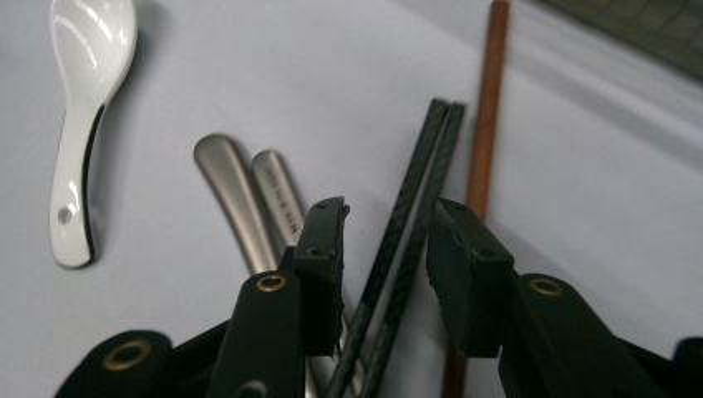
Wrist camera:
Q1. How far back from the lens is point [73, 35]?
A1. About 0.162 m

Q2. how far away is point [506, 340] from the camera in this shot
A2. About 0.069 m

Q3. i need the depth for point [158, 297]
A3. About 0.134 m

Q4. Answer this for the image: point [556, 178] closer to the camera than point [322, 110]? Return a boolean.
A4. True

